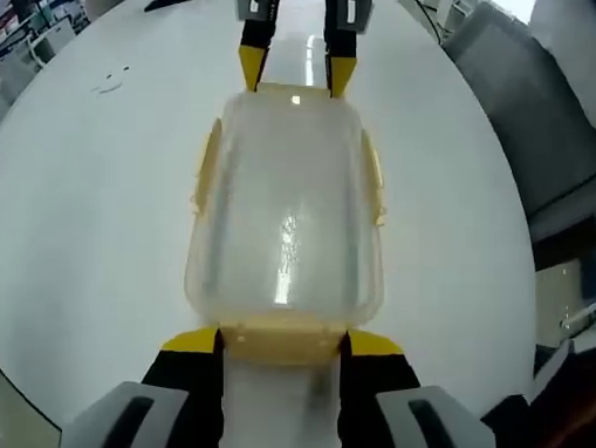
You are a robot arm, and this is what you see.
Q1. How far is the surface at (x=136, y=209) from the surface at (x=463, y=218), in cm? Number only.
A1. 30.4

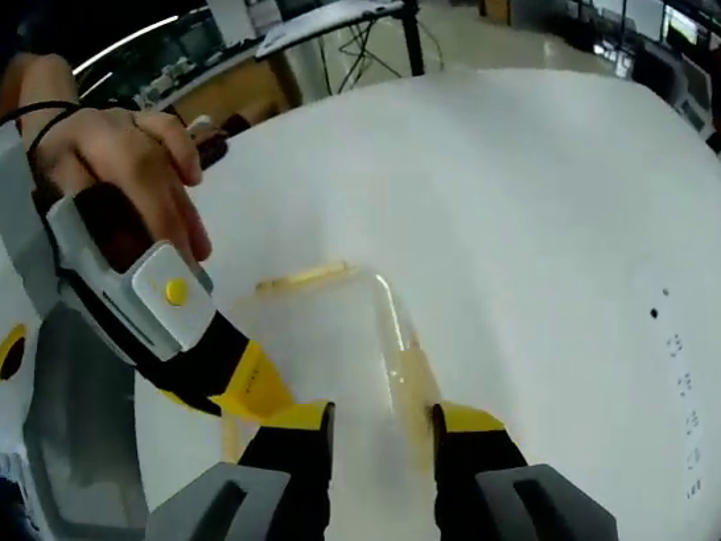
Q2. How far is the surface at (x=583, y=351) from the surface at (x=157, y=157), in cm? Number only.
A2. 28.1

